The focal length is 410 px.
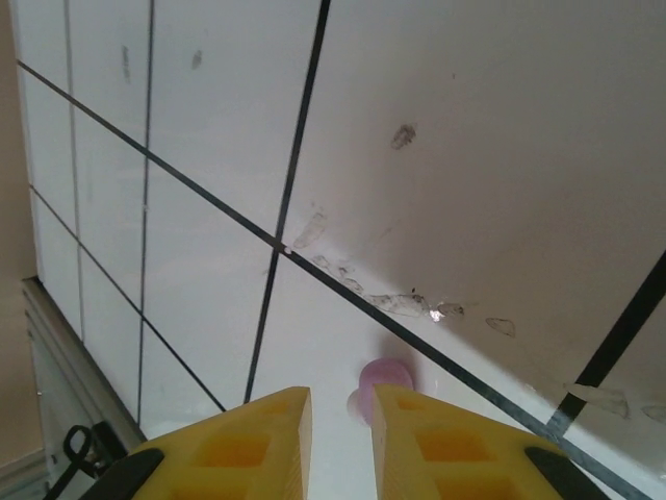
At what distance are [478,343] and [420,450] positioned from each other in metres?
0.047

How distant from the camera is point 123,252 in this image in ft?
0.806

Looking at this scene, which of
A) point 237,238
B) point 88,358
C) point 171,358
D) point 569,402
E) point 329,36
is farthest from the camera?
point 88,358

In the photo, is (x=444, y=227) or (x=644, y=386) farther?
(x=444, y=227)

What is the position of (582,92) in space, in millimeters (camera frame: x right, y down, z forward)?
(48, -31, 79)

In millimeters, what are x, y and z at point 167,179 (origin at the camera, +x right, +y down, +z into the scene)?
(-78, -35, 193)

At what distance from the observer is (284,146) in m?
0.136

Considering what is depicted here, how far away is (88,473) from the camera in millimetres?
331

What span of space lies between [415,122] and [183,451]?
0.285 feet

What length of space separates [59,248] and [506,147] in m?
0.359

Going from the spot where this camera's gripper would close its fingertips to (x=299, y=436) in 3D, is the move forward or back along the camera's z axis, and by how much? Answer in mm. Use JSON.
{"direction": "back", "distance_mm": 23}

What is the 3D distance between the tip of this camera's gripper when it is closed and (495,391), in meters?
0.040

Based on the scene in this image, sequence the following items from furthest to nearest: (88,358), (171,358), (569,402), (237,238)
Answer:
(88,358) > (171,358) > (237,238) > (569,402)

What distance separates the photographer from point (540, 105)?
84 millimetres

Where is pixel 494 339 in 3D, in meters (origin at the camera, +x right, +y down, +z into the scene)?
(0.040, 0.021, 0.100)

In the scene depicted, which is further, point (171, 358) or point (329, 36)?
point (171, 358)

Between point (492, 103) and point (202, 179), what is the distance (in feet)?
0.400

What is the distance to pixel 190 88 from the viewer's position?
16.5 cm

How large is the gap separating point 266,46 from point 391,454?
0.406ft

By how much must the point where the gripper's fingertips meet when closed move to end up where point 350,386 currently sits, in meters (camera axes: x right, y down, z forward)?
(0.004, 0.010, 0.044)

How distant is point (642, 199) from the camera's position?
76 millimetres

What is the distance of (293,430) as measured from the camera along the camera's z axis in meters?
0.069

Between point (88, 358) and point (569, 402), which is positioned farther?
point (88, 358)

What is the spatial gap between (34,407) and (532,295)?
0.644 meters

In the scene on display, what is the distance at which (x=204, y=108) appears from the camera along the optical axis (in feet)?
0.531

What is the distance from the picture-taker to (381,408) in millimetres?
77

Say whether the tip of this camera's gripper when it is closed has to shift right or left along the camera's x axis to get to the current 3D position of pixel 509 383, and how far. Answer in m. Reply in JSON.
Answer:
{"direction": "right", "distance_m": 0.041}
